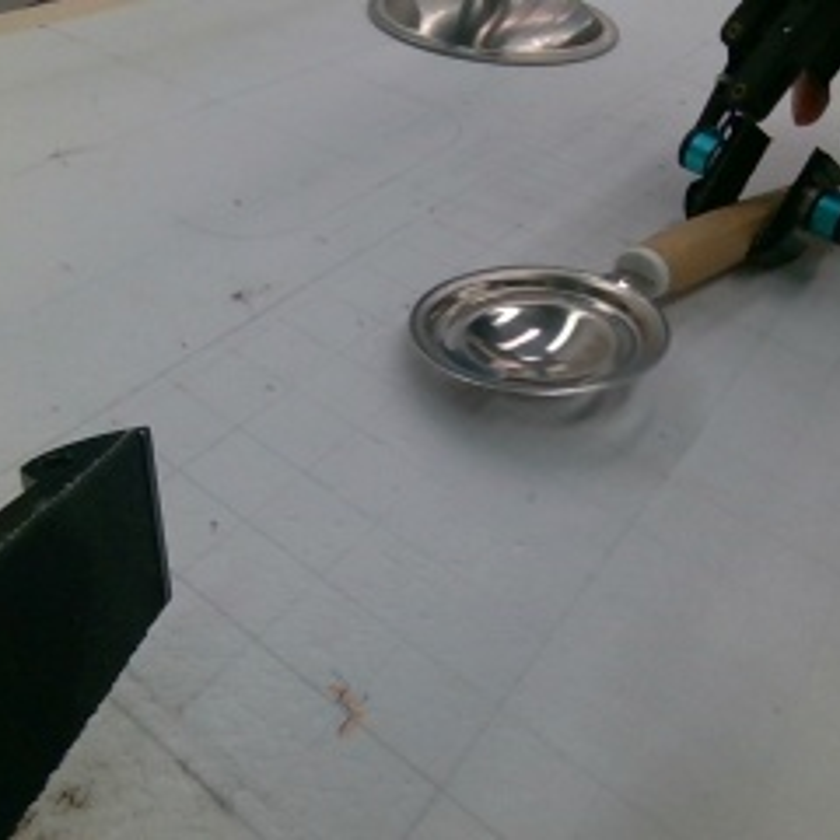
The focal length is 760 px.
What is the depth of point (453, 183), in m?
0.302
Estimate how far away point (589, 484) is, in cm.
19.4
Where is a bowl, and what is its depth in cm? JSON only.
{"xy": [540, 327], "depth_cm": 23.2}
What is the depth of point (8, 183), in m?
0.272
